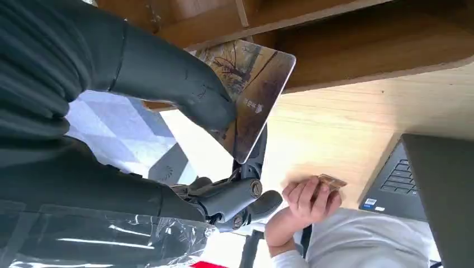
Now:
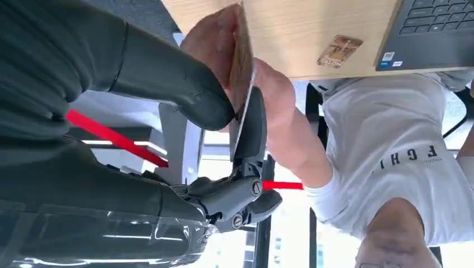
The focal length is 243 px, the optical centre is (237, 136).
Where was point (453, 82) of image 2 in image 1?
hidden
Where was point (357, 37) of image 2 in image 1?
[342, 179]
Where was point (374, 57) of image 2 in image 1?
[358, 197]
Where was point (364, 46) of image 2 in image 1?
[348, 187]
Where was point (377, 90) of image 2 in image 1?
[362, 213]
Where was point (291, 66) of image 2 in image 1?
[277, 184]
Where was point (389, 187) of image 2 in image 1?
out of view
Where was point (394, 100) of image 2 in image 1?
[379, 228]
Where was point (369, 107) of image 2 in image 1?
[353, 229]
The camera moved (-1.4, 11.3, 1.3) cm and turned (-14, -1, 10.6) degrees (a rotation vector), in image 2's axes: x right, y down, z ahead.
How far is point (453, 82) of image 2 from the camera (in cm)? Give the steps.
Match in image 1: hidden, so can't triangulate
Depth by eye ≈ 71.4 cm
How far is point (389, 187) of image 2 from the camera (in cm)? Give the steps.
Match in image 1: out of view, so can't triangulate
Depth by eye ≈ 57.6 cm
